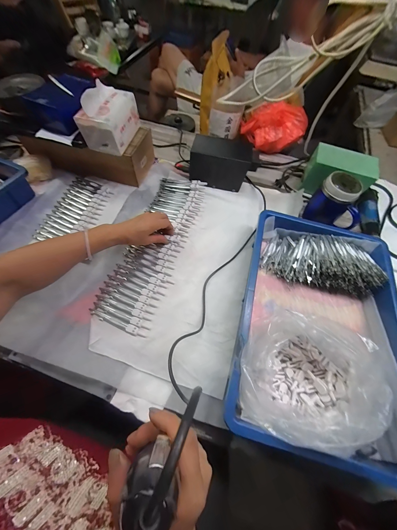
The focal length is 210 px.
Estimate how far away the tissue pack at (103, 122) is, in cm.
50.2
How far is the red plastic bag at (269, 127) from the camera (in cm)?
69.7
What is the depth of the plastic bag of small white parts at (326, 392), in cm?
34.1
